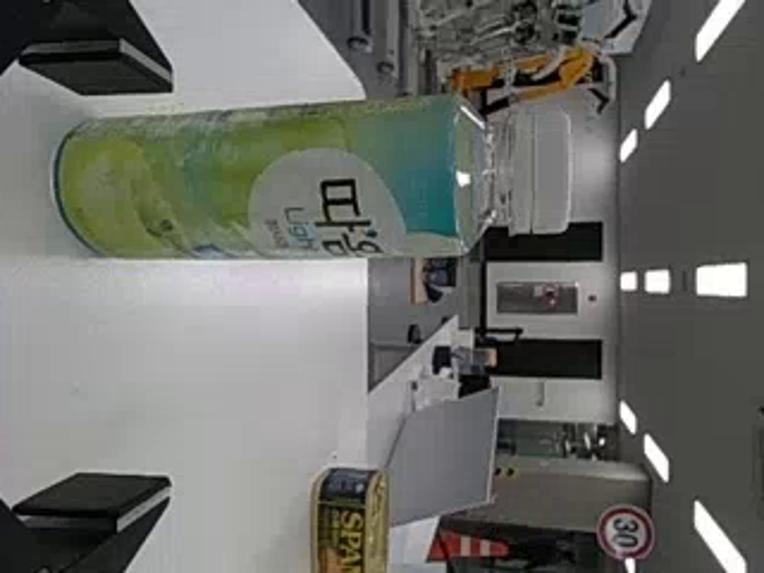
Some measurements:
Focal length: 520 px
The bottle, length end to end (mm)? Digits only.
166
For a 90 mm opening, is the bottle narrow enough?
Yes
